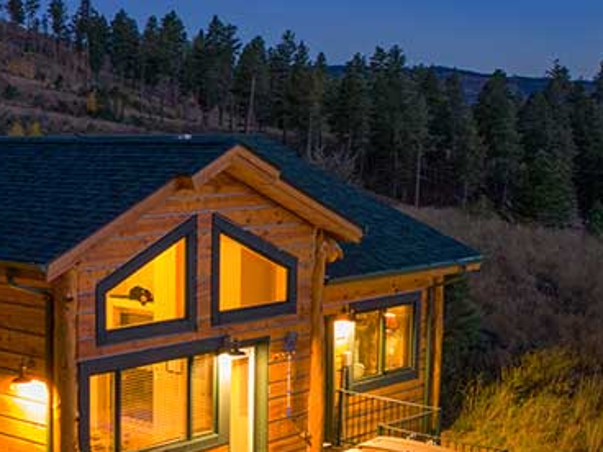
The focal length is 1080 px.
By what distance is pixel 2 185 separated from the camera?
1340 cm

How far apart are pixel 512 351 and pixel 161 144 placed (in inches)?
422

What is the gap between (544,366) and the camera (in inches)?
808

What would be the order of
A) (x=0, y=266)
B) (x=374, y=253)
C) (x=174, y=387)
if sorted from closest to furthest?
(x=0, y=266), (x=174, y=387), (x=374, y=253)

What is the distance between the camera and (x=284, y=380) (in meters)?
14.1

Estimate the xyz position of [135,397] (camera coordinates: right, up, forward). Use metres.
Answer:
(-2.13, -2.21, 13.82)

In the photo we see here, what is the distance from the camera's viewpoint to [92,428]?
38.1ft

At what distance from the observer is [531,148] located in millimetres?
78712

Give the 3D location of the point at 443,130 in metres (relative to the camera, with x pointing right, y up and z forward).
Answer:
(9.64, 6.58, 81.33)

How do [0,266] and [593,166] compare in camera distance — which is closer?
[0,266]

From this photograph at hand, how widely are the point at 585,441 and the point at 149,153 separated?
9074 millimetres

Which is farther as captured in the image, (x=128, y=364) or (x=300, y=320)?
(x=300, y=320)

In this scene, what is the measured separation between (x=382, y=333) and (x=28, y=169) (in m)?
6.31

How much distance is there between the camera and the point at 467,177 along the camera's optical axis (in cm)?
7579

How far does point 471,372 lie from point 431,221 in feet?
45.0

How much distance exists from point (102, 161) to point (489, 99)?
234ft

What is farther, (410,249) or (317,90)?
(317,90)

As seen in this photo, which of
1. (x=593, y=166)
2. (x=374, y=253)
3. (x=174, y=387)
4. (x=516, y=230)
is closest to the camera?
(x=174, y=387)

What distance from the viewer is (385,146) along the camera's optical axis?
7936cm

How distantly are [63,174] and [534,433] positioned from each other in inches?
359

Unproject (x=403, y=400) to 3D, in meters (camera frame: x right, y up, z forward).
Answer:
(1.58, -2.76, 17.45)

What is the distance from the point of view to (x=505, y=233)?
31.1m

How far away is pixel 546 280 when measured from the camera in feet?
83.5
